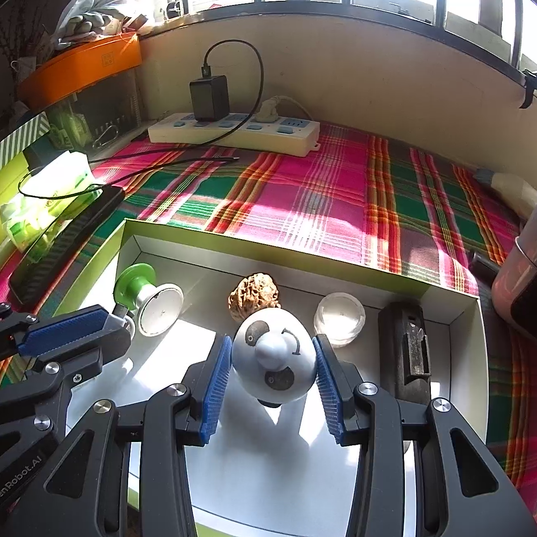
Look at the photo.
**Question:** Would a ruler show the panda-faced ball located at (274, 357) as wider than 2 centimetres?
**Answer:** yes

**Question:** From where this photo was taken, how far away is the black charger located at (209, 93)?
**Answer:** 26.6 centimetres

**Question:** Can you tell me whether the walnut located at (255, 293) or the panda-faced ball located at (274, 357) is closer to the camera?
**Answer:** the panda-faced ball

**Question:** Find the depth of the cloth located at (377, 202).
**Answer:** 22.3 centimetres

